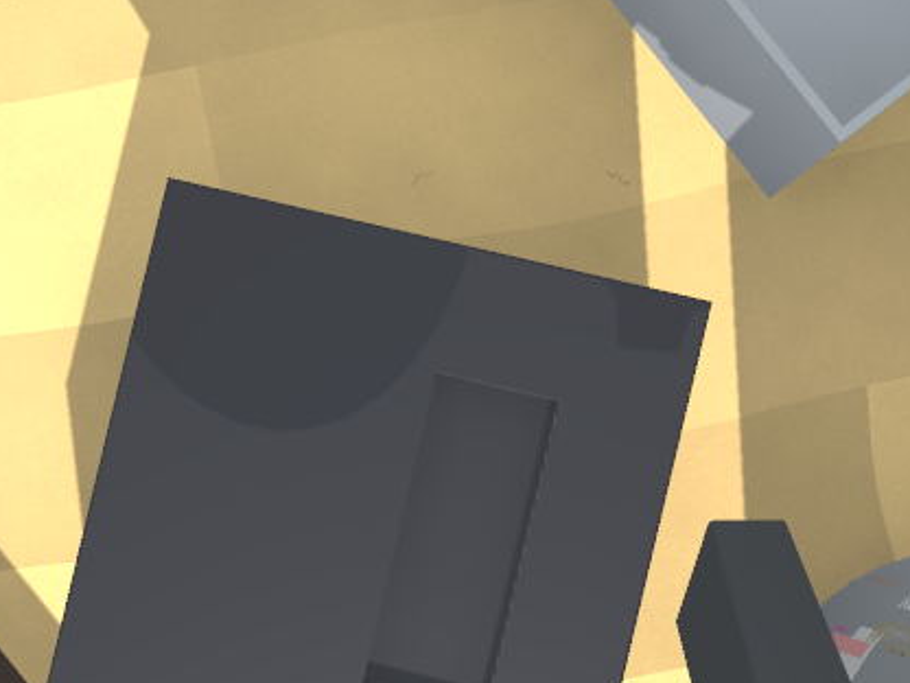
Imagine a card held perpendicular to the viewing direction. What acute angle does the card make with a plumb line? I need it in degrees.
~83 degrees.
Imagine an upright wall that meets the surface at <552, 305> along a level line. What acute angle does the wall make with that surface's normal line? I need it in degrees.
~0 degrees.
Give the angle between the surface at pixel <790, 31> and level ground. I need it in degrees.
~0 degrees.
